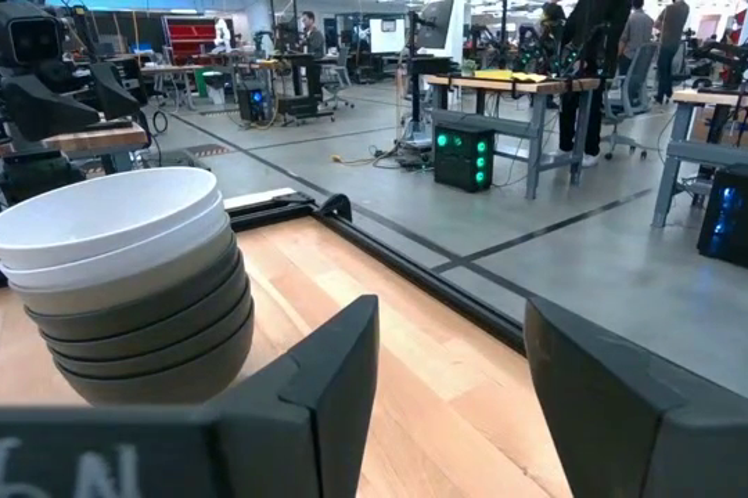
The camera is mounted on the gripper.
From the hand's current position, the black bowl @ (x=151, y=338) is to the left.
With respect to the gripper tips, the lateral displacement of the dark bowl @ (x=108, y=323) is 19.0 centimeters left.
To bring the tool in line with the top white bowl @ (x=103, y=213), nudge it left.
Ignoring sideways offset, the black bowl @ (x=151, y=338) is ahead of the fingertips along the approach axis by 14.8 centimeters.
To aim directly at the dark bowl @ (x=108, y=323), the end effector must shift, in its own camera frame, down.
